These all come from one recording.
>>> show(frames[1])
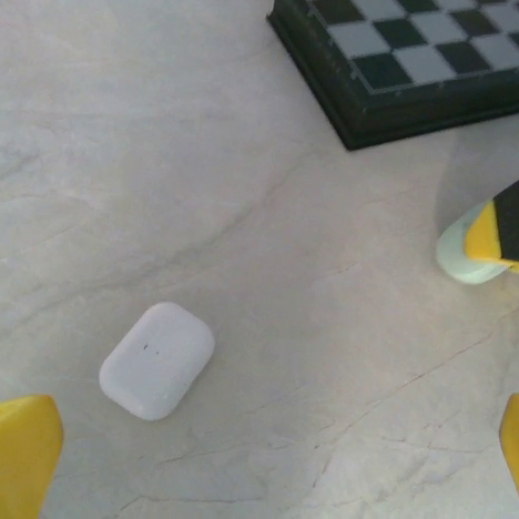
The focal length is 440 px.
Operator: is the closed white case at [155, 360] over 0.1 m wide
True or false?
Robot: False.
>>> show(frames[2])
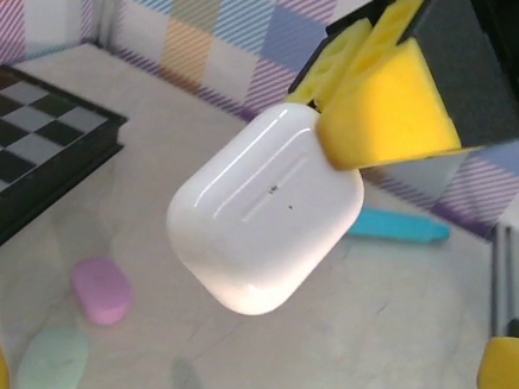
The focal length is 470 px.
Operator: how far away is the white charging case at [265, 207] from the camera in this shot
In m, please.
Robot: 0.123 m.
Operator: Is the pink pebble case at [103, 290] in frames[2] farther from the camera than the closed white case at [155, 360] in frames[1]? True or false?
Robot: True.
